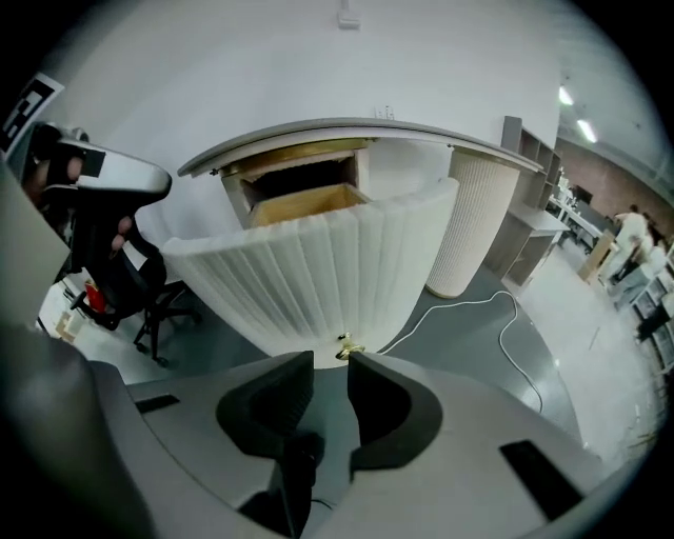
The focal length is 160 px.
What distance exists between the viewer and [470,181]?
410mm

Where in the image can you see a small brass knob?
(347, 346)

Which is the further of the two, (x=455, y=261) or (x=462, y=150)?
(x=455, y=261)

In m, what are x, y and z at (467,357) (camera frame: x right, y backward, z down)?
(0.614, -0.559, 0.399)

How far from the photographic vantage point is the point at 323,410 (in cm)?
52.9

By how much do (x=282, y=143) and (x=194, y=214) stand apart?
0.941 metres

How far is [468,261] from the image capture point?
58.8cm

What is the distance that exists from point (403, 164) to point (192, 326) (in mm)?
1632

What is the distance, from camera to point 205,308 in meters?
0.905

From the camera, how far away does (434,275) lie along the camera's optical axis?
72.6 centimetres

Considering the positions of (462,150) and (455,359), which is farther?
(455,359)

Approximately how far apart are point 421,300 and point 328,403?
25.96 inches

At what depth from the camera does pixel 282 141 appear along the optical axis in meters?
0.157

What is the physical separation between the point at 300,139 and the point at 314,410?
82.6cm

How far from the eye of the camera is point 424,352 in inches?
24.11

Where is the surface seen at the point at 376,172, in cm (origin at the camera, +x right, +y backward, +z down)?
(21.4, -72.8, -51.6)

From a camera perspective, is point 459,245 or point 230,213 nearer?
point 459,245

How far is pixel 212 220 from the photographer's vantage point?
2.478 ft
